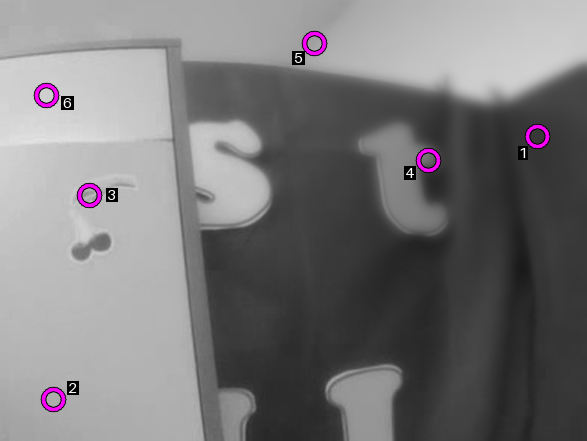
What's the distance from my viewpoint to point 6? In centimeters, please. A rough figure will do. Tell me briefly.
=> About 46 centimetres from the camera.
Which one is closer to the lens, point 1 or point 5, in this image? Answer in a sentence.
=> It's point 1.
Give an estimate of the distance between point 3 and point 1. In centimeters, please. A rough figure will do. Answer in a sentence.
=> The distance is about 101 centimetres.
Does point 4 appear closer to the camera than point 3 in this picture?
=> nope
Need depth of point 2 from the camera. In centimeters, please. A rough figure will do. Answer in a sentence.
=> I'd say 35 centimetres.
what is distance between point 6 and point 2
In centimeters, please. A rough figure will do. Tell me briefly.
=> 35 centimetres
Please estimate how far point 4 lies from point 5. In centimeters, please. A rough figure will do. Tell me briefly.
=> About 180 centimetres apart.
